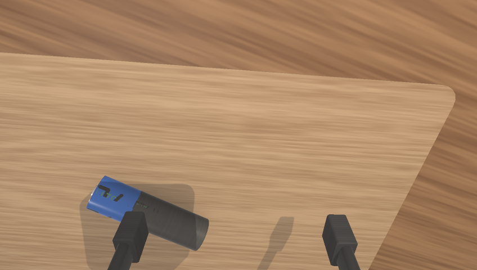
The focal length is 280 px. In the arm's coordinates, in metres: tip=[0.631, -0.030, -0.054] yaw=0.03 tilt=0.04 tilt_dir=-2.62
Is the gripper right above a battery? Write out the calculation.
Battery: pixel (154, 209)
Spot straight below the gripper: (238, 168)
Gap right in the image ≈ -0.049 m
Gap up in the image ≈ -0.021 m
Image right, in the arm's axes = (cos(yaw), sin(yaw)) = (cos(0.03), sin(0.03)) = (1.000, 0.030)
Image up, in the arm's axes = (-sin(yaw), cos(yaw)) = (-0.030, 1.000)
Move = gap right × image right + gap up × image up = -0.049 × (1.000, 0.030) + (-0.021) × (-0.030, 1.000) = (-0.048, -0.022) m
Goal = tip + move = (0.631, -0.030) + (-0.048, -0.022) = (0.583, -0.052) m
Distance to move = √((-0.048)² + (-0.022)²) = 0.053 m
Lined up (within 0.02 m)? 0.053 ≥ 0.02, so no
